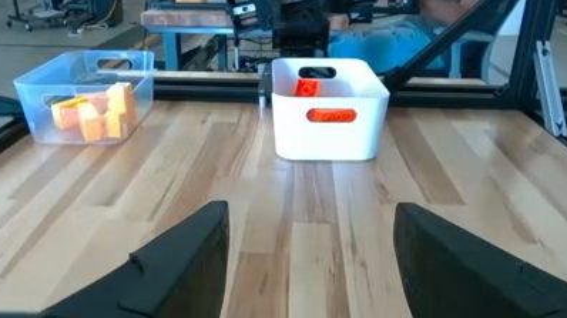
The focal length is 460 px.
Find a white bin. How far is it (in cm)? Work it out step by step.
Location: (311, 140)
Endpoints: (274, 109), (385, 109)
Apparent size = 385 - 274 = 111 px
True size ≈ 12.9 cm
Distance = focal length · true size / apparent size = 460 · 12.9 / 111 = 53.5 cm
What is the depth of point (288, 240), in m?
0.414
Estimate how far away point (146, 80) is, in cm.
69.0
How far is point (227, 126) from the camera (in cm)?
66.7
